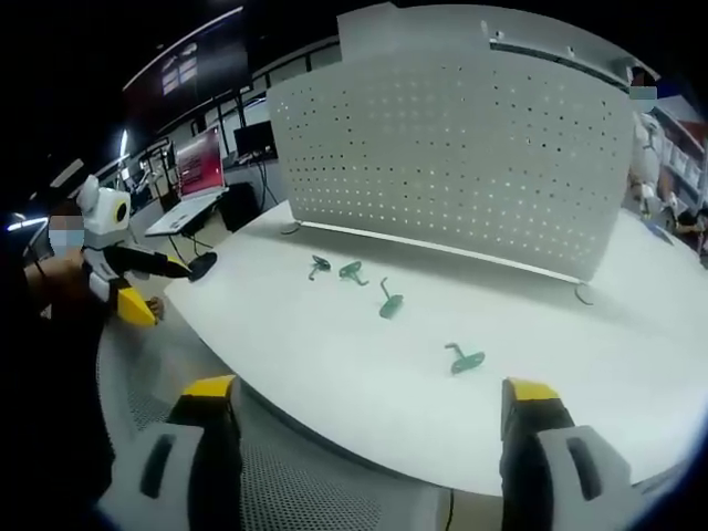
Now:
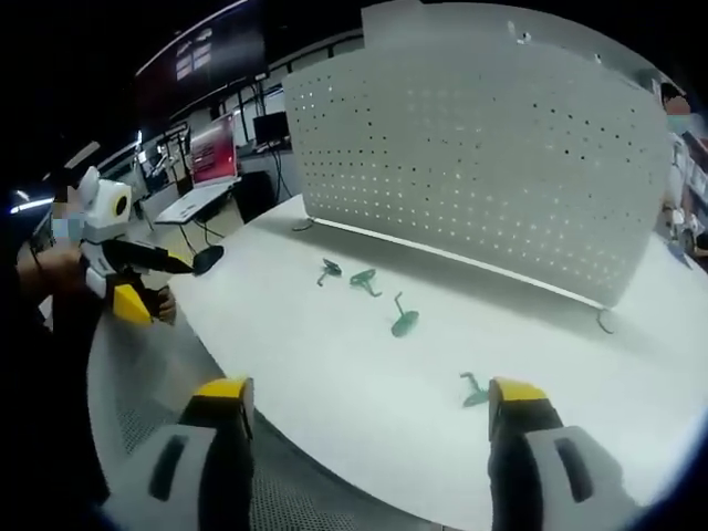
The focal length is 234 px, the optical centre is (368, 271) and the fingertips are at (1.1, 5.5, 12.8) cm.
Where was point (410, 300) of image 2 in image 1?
[394, 285]
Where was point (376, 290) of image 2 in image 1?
[363, 279]
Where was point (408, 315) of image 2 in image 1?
[394, 299]
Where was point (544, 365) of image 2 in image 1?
[526, 335]
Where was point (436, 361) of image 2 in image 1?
[422, 336]
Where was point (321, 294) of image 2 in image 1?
[312, 288]
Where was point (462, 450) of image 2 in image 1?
[454, 415]
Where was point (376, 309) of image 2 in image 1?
[364, 296]
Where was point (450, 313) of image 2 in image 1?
[433, 295]
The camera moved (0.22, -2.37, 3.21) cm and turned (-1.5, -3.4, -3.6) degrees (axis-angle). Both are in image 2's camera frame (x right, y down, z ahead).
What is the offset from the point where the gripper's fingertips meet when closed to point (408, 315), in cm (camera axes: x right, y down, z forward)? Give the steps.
In image 1: (394, 299)
Lens distortion: small
With the camera's turn undone = (394, 299) rotated by (1.5, 3.4, 3.6) degrees = (406, 295)
Disparity in y = 295 - 315 = -20 px
Pixels from centre = 295 - 271 = 24 px
Depth = (focal length * move down - pixels from centre * move ahead) / disparity = (234 * (-2.37) - 24 * 3.21) / (-20) = (-554.58 - 77.04) / (-20) = -631.62 / (-20) = 31.6 cm
Right of the camera: about 5.6 cm
Down from the camera: about 6.1 cm
From the fingertips = (right, down, depth) - fingertips = (5.6, 6.1, 31.6) - (1.1, 5.5, 12.8) = (4.5, 0.6, 18.8) cm
Between the fingers? no
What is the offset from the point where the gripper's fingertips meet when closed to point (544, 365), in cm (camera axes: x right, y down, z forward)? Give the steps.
In image 1: (526, 335)
Lens distortion: too large to triangulate
Estimated depth: about 21.8 cm
Right of the camera: about 22.6 cm
Down from the camera: about 12.0 cm
From the fingertips = (right, down, depth) - fingertips = (22.6, 12.0, 21.8) - (1.1, 5.5, 12.8) = (21.5, 6.5, 9.0) cm
Between the fingers? no
